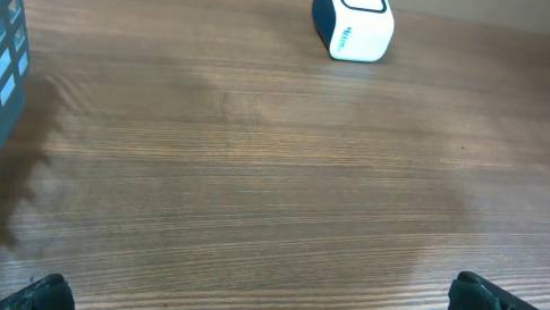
the point at column 285, row 150 range from camera: 14.4 inches
the point at column 434, row 91 range from camera: 20.4 inches
the scanner seen at column 354, row 11 range from camera: 18.7 inches
the point at column 423, row 159 range from camera: 16.2 inches
the point at column 382, row 153 range from camera: 15.7 inches
